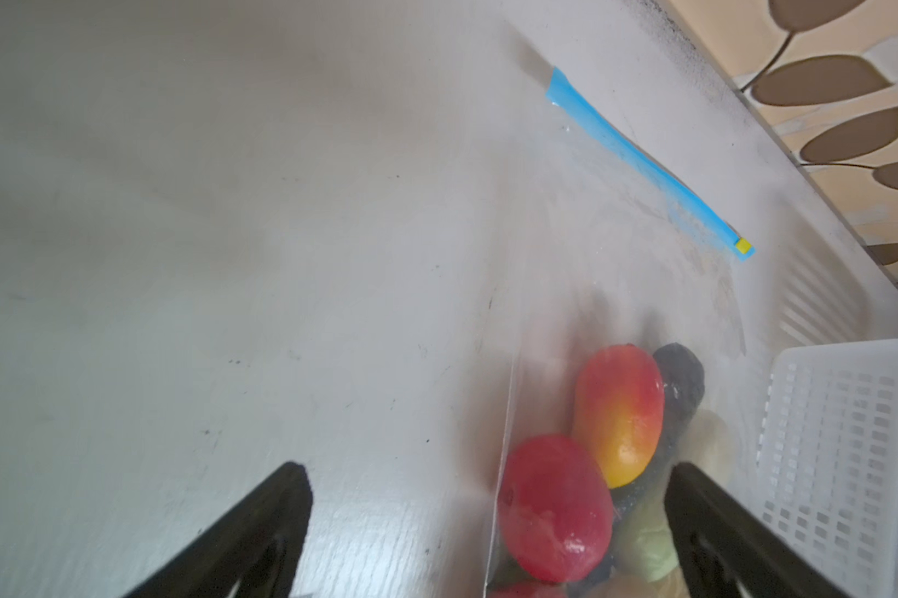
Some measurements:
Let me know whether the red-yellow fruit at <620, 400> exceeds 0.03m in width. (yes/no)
Yes
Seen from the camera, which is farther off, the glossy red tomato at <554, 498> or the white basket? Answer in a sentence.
The white basket is the farther one.
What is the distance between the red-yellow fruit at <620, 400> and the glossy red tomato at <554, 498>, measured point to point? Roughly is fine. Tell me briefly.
Straight line: 0.06m.
